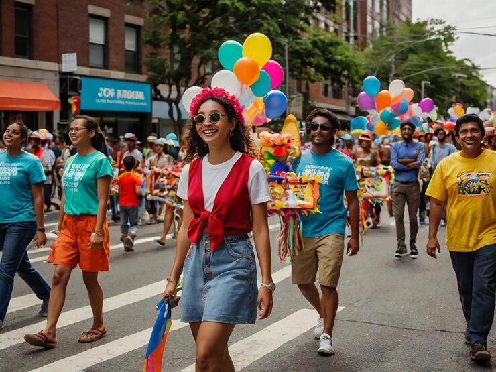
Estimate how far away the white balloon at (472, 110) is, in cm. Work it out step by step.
Edges: (466, 109), (479, 111)
Actual span ~ 34.3 cm
Span in the image = sqrt((479 - 466)**2 + (111 - 109)**2) = 13 px
Focal length ~ 670 px
Distance from the camera = focal length * actual span / span in the image = 670 * 34.3 / 13 = 1767.8 cm
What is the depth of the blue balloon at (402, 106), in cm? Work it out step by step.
Edges: (404, 98), (400, 114)
Actual span ~ 35.4 cm
Span in the image = sqrt((404 - 400)**2 + (114 - 98)**2) = 16 px
Distance from the camera = focal length * actual span / span in the image = 670 * 35.4 / 16 = 1482.4 cm
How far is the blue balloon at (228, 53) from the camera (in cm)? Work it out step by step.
Edges: (229, 40), (229, 70)
Actual span ~ 35.4 cm
Span in the image = 70 - 40 = 30 px
Distance from the camera = focal length * actual span / span in the image = 670 * 35.4 / 30 = 790.6 cm
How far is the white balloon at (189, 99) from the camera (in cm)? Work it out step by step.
Edges: (199, 86), (185, 110)
Actual span ~ 29.5 cm
Span in the image = sqrt((199 - 185)**2 + (110 - 86)**2) = 28 px
Distance from the camera = focal length * actual span / span in the image = 670 * 29.5 / 28 = 705.9 cm
